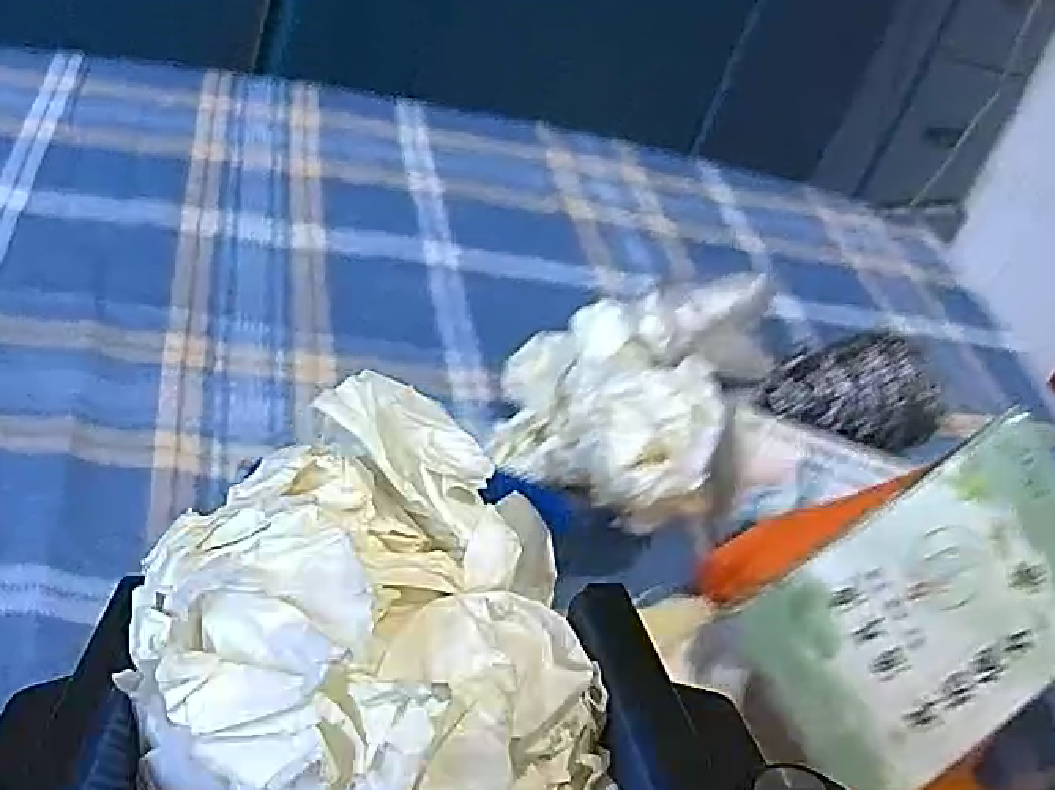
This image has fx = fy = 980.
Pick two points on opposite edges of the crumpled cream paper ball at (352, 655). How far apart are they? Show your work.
Physical size ≈ 4.7 cm
Edge pixels: (125, 692), (566, 621)
Size in the image = √((566 - 125)² + (692 - 621)²) = 447 px
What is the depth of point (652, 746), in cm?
8.6
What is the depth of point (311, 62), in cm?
62.6
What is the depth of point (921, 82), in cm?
103.0
